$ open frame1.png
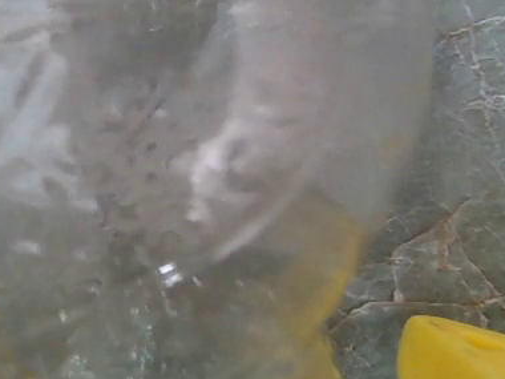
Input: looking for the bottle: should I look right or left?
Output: left
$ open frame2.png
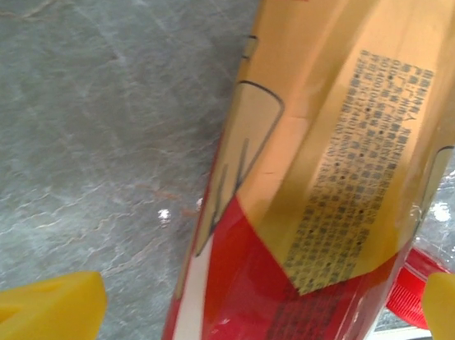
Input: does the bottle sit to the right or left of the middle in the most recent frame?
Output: right
